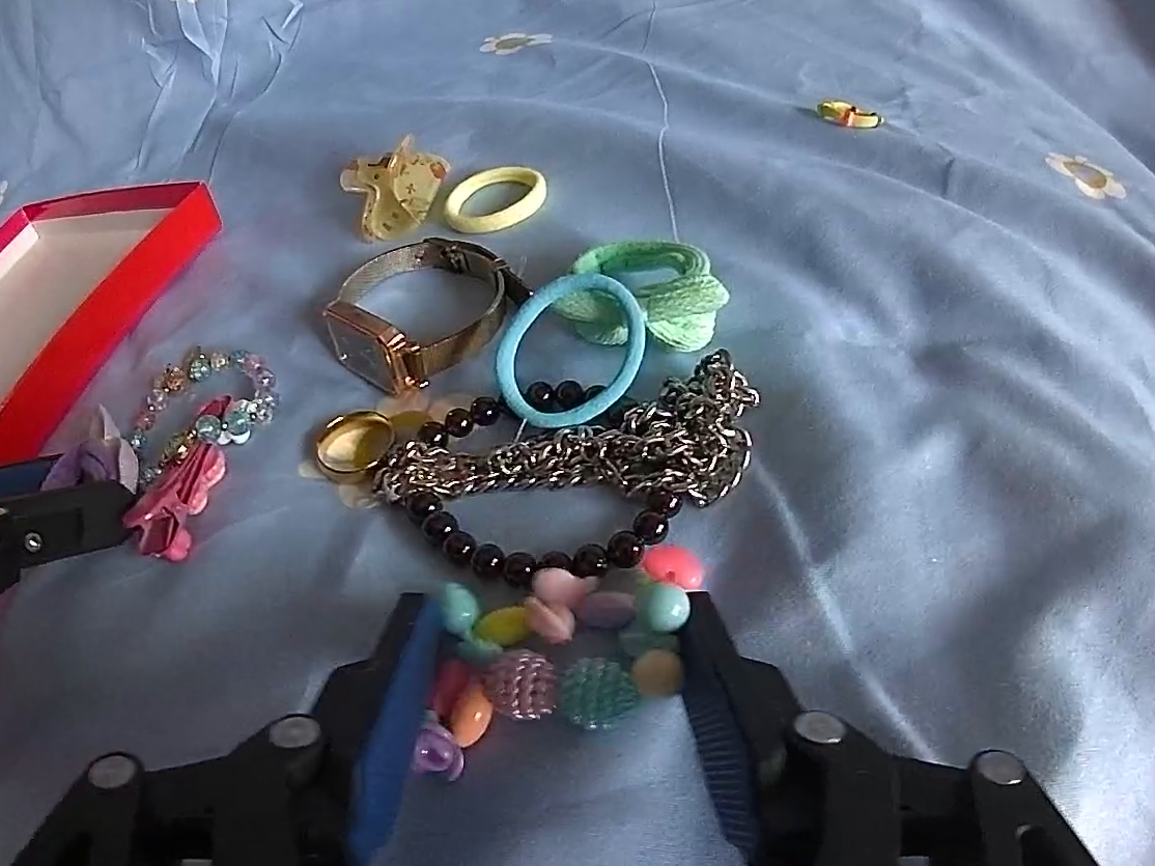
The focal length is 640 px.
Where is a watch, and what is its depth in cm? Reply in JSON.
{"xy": [371, 345], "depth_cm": 17.4}
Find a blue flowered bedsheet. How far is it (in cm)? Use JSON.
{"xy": [1045, 327], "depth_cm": 14.5}
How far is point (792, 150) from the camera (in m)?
0.213
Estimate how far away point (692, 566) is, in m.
0.125
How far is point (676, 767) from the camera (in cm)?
9.7
